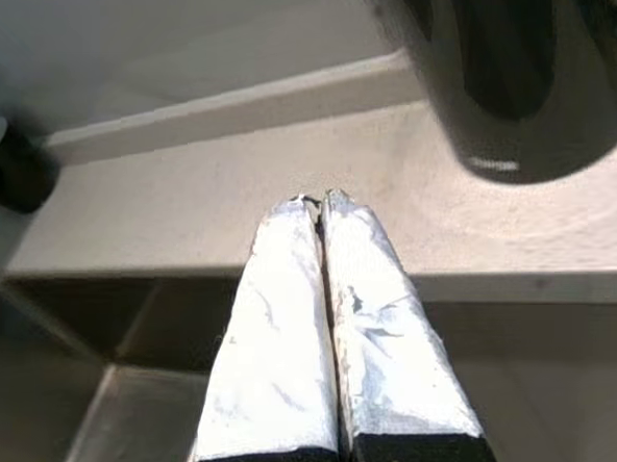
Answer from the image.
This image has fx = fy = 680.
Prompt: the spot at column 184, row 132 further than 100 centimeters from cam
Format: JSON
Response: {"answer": false}

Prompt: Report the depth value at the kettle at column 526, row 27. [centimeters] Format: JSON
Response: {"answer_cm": 37.5}

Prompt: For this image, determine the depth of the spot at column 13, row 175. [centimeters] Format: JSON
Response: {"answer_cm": 82.8}

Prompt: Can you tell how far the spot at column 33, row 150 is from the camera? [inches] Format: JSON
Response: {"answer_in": 33.8}

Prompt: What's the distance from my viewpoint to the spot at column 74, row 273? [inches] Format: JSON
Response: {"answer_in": 28.6}

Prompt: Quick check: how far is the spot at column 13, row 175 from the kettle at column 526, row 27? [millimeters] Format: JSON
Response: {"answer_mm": 668}

